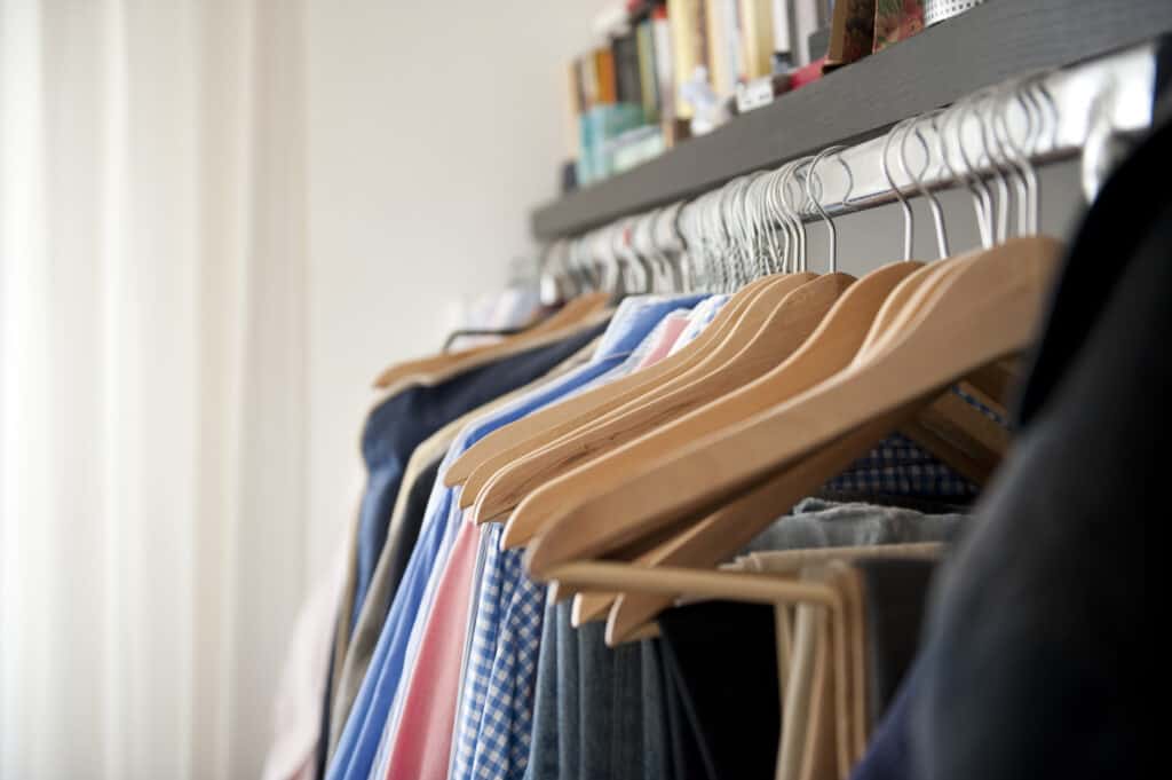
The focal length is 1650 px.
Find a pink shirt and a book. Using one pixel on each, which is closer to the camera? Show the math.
Pink shirt: at (437, 672), depth ≈ 122.6 cm
Book: at (648, 70), depth ≈ 212.4 cm
Depths: 122.6 < 212.4
Closer to the camera: pink shirt
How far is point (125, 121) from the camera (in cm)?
196.7
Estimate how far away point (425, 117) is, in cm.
227.7
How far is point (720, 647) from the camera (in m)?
0.930
